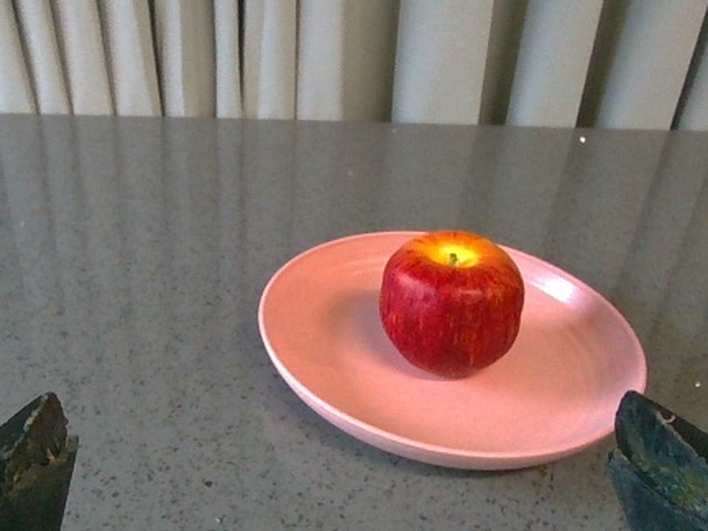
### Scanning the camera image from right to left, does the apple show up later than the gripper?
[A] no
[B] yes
[A]

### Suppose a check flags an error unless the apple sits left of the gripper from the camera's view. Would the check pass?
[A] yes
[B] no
[B]

